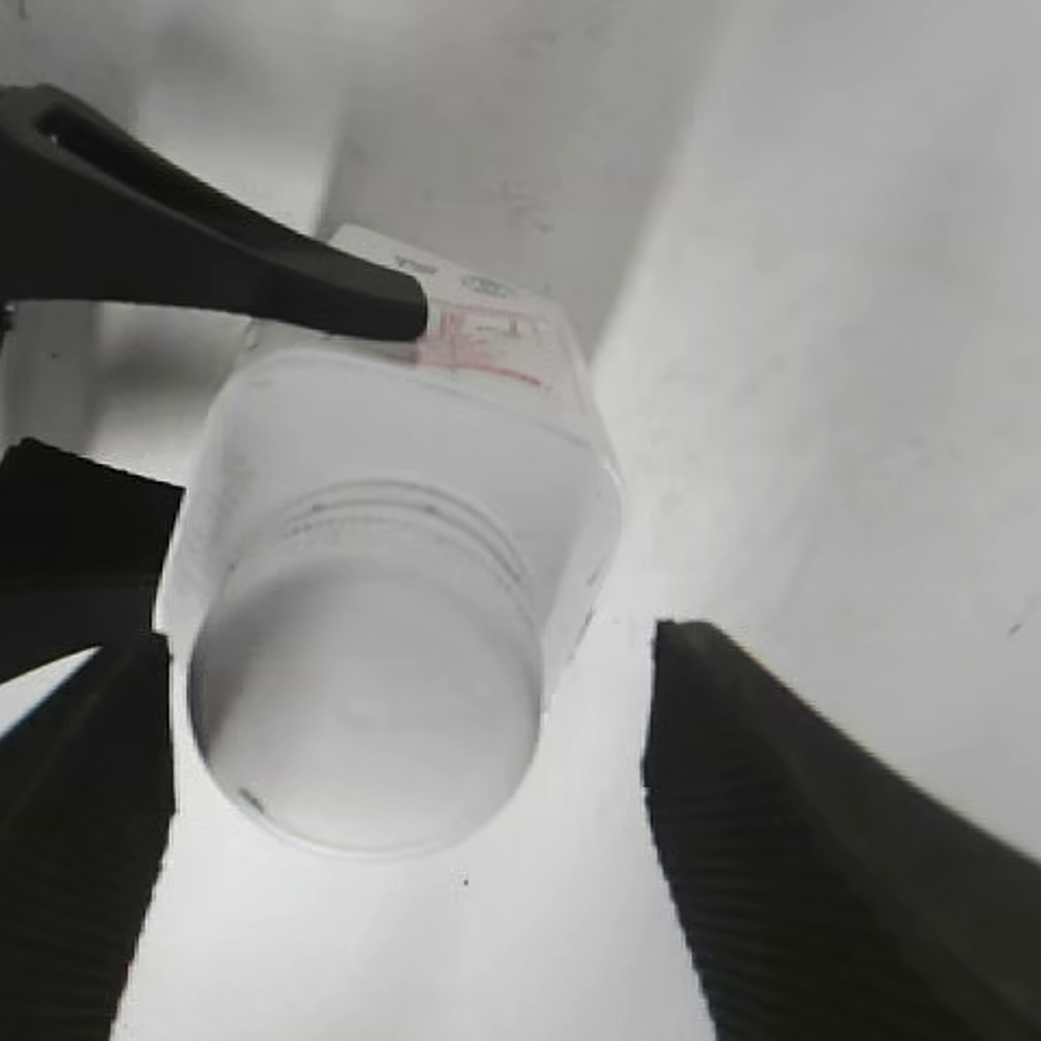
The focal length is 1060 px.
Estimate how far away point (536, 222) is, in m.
0.21
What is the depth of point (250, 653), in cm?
11.6
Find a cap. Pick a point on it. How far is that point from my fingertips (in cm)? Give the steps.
Where the fingertips would meet: pixel (410, 704), depth ≈ 12.1 cm
Cap: pixel (367, 718), depth ≈ 11.7 cm
Forward = object depth - fingertip depth = 11.7 - 12.1 = -0.4 cm
Right of the fingertips ≈ -0.5 cm
Down from the fingertips ≈ 0.1 cm
Straight-line distance = sqrt(forward^2 + right^2 + down^2) = sqrt((-0.4)^2 + (-0.5)^2 + 0.1^2) = 0.6 cm
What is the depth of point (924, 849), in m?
0.08
